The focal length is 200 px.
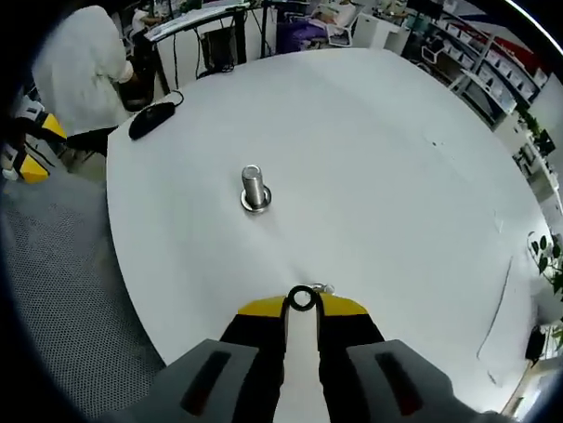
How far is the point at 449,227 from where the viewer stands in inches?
8.89

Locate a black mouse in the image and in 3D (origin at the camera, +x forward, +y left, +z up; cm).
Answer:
(152,119), at (30.1, 26.4, 18.3)

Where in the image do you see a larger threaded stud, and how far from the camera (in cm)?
[255, 189], 19.4 cm

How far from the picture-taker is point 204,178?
254mm

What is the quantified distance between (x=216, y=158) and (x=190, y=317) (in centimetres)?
21.4

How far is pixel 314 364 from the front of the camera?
0.521 feet

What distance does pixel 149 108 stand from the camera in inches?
11.83

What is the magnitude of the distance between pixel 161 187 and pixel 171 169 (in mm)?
32

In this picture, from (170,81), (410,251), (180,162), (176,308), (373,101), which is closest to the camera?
(176,308)

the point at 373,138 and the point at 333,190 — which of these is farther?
the point at 373,138

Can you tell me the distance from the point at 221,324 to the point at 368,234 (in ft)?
0.66

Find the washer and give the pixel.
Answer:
(301,298)

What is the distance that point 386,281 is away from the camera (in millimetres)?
197

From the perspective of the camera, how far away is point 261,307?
0.277 ft

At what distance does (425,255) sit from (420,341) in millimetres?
120

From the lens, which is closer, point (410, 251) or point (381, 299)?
point (381, 299)

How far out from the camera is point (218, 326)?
0.578 ft

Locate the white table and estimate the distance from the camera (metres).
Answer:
(404, 173), 0.265 metres

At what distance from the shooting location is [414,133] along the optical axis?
0.31 meters

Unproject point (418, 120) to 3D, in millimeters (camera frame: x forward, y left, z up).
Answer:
(338, -315, 214)

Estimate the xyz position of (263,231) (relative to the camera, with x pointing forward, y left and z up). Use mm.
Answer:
(223, 21, -22)
